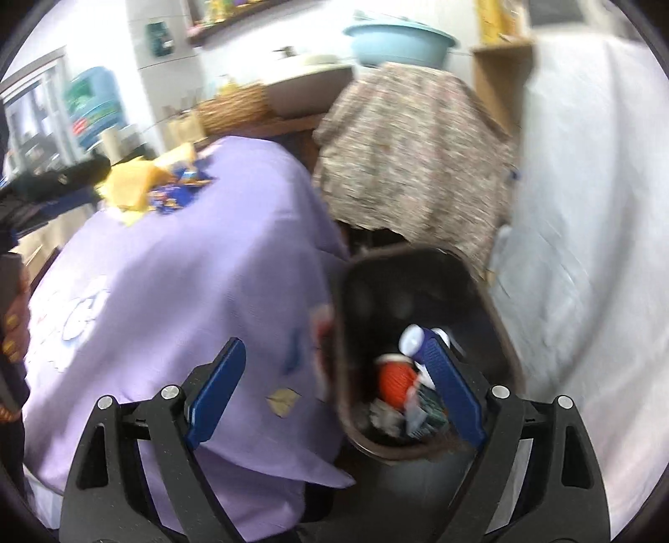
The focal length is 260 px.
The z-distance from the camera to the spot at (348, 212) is 0.800 m.
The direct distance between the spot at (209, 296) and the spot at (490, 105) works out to 1.159 m.
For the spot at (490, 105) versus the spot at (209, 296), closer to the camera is the spot at (209, 296).
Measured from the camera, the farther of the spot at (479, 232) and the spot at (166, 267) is the spot at (479, 232).
